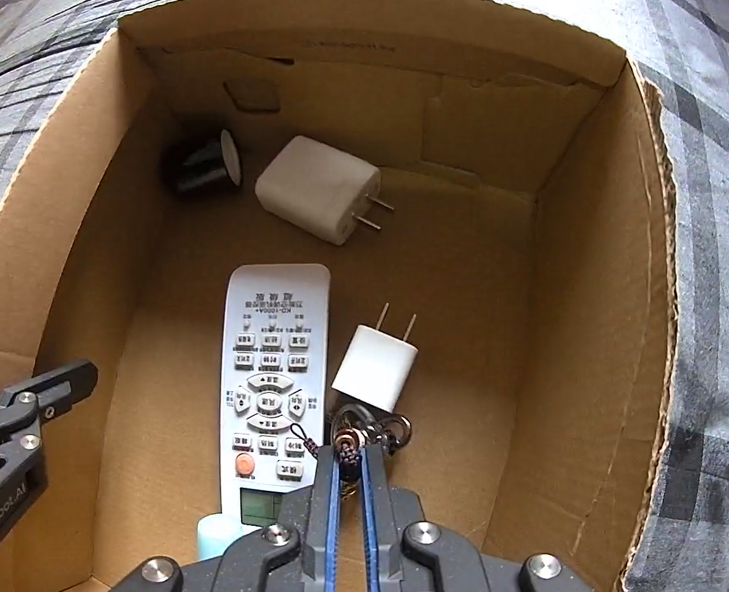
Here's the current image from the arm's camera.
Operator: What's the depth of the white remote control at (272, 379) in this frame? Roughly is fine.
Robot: 16 cm
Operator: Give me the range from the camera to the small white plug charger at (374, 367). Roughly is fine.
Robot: 16 cm
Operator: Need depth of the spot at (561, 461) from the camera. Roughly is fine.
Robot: 11 cm
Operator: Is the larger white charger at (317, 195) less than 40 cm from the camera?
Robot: yes
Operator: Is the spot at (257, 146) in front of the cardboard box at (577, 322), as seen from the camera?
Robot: no
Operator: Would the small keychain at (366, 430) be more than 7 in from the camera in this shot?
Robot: no
